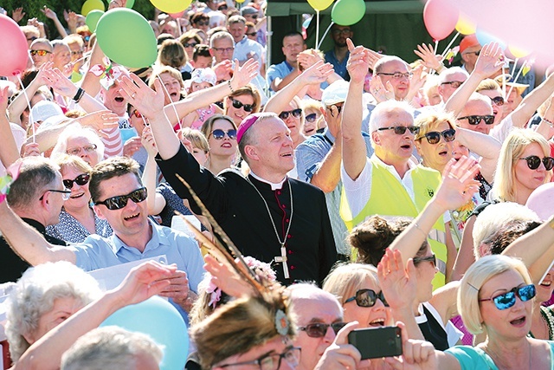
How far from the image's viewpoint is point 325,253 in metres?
10.4

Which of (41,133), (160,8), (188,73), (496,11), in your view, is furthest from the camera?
(188,73)

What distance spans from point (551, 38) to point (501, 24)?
0.55 m

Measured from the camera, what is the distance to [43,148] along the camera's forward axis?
12.5 metres

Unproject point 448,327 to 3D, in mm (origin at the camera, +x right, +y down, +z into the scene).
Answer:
(818, 680, 8969)

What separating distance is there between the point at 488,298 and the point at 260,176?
3.08m

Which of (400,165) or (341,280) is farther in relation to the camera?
(400,165)

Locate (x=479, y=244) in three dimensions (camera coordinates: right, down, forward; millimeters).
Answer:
(1000, 294, 9281)

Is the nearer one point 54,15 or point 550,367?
point 550,367

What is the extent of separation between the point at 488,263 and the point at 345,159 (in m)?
3.04

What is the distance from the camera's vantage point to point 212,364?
17.2 feet

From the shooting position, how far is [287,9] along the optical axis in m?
23.1

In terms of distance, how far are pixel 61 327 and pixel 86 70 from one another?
369 inches

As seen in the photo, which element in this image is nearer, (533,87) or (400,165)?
(400,165)

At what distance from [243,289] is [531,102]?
30.7 ft

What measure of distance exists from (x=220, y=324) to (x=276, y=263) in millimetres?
4780

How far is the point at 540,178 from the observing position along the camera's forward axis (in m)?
11.6

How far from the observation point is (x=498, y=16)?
9727 mm

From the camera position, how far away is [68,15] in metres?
27.2

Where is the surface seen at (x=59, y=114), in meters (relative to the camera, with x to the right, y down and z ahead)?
(-1.62, -0.52, 13.99)

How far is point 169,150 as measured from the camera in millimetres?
9195

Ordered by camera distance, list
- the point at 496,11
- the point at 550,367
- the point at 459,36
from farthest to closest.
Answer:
the point at 459,36 > the point at 496,11 > the point at 550,367

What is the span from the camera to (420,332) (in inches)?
282
